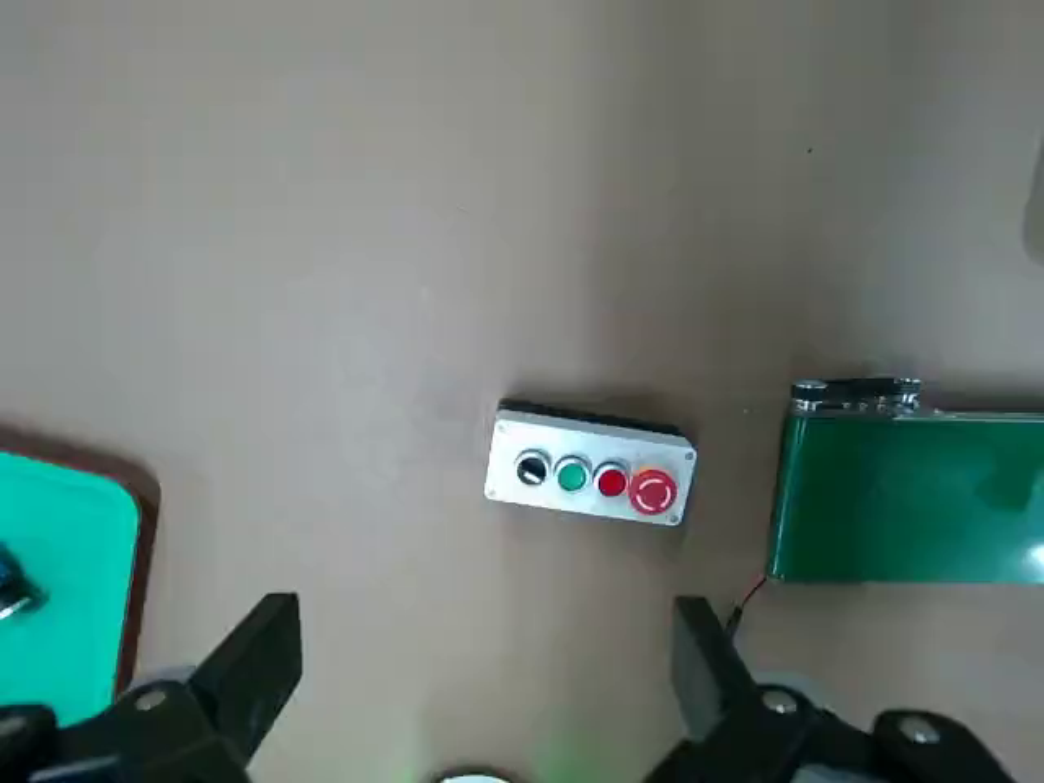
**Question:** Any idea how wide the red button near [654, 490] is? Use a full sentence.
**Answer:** The real-world width of the red button near [654, 490] is close to 1.5 inches.

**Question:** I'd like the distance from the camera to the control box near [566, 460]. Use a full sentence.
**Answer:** From where the picture was taken, the control box near [566, 460] is about 20.4 inches away.

